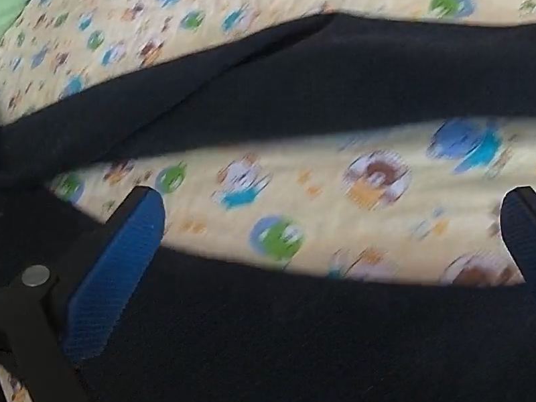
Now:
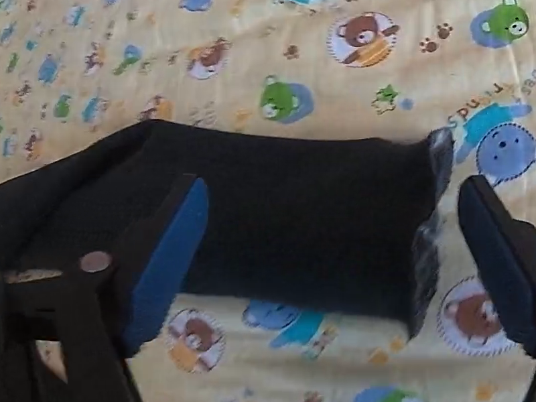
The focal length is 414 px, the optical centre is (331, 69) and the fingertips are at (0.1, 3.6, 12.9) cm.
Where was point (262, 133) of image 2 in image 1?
[438, 21]
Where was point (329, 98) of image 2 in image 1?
[487, 4]
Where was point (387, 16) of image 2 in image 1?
out of view
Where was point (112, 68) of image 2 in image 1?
out of view
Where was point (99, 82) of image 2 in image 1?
out of view
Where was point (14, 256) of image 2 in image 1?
[127, 139]
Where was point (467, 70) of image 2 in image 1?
out of view
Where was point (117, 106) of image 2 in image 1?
[271, 13]
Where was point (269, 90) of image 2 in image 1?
out of view
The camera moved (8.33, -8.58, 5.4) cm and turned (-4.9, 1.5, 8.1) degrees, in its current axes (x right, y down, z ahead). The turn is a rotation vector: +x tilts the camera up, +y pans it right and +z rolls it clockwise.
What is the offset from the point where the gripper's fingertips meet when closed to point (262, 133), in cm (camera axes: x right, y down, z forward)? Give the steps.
Match in image 1: (438, 21)
Lens distortion: small
Without the rotation = (438, 21) rotated by (4.9, -1.5, -8.1) degrees = (418, -29)
Shift in y = -29 - 133 = -162 px
Pixels from centre = -29 - 69 = -98 px
Depth = (focal length · move down - pixels from centre · move ahead) / shift = (414 · (-8.58) - (-98) · 5.4) / (-162) = (-3552.12 - (-529.2)) / (-162) = -3022.92 / (-162) = 18.7 cm
Right of the camera = (x - centre x) · depth / focal length = (262 - 331) · 18.7 / 414 = -3.1 cm
Down from the camera = (y - centre y) · depth / focal length = (133 - 69) · 18.7 / 414 = 2.9 cm
From the fingertips = (right, down, depth) - fingertips = (-3.1, 2.9, 18.7) - (0.1, 3.6, 12.9) = (-3.2, -0.7, 5.8) cm
Between the fingers? no
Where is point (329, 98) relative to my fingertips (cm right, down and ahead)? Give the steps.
Match in image 1: (487, 4)
Lens distortion: small
Without the rotation = (487, 4) rotated by (4.9, -1.5, -8.1) degrees = (464, -53)
Shift in y = -53 - 98 = -151 px
Pixels from centre = -53 - 69 = -122 px
Depth = (focal length · move down - pixels from centre · move ahead) / shift = (414 · (-8.58) - (-122) · 5.4) / (-151) = (-3552.12 - (-658.8)) / (-151) = -2893.32 / (-151) = 19.2 cm
Right of the camera = (x - centre x) · depth / focal length = (329 - 331) · 19.2 / 414 = -0.1 cm
Down from the camera = (y - centre y) · depth / focal length = (98 - 69) · 19.2 / 414 = 1.3 cm
From the fingertips = (right, down, depth) - fingertips = (-0.1, 1.3, 19.2) - (0.1, 3.6, 12.9) = (-0.2, -2.3, 6.3) cm
Between the fingers? no
